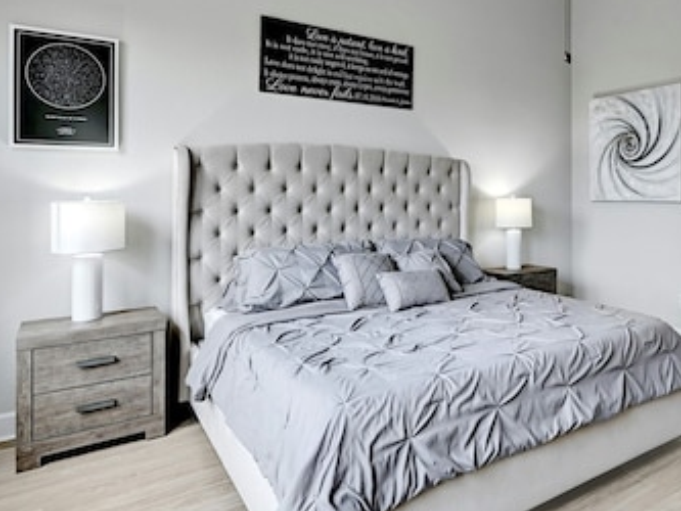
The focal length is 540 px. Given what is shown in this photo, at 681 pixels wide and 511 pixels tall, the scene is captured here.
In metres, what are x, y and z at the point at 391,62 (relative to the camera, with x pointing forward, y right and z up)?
(3.95, 0.40, 1.45)

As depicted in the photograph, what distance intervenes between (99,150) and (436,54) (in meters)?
2.42

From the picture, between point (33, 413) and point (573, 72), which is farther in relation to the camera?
point (573, 72)

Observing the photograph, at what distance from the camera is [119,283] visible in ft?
11.2

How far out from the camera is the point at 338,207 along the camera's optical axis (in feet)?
12.3

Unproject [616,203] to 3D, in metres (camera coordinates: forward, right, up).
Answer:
(4.44, 2.48, 0.46)

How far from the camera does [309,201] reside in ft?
12.0

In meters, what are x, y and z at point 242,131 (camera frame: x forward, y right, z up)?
(3.60, -0.58, 0.80)

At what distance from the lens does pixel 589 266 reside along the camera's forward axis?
15.6 ft

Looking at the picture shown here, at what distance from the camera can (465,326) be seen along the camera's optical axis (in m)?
2.53

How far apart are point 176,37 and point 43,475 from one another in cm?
232

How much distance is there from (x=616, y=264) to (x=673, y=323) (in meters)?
0.71

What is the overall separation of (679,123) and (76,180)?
13.5 ft

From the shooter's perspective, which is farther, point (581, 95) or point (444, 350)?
point (581, 95)

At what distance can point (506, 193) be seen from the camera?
4.57 metres

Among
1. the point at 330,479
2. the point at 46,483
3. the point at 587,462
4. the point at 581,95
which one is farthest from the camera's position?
the point at 581,95

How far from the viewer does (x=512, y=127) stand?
4530mm

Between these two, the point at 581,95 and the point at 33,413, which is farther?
the point at 581,95

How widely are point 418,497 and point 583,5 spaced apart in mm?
4666

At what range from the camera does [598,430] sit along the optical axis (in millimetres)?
2125

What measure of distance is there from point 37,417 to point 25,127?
4.67ft

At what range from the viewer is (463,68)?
426 centimetres

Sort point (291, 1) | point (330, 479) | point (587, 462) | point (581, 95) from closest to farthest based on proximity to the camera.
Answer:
point (330, 479) → point (587, 462) → point (291, 1) → point (581, 95)
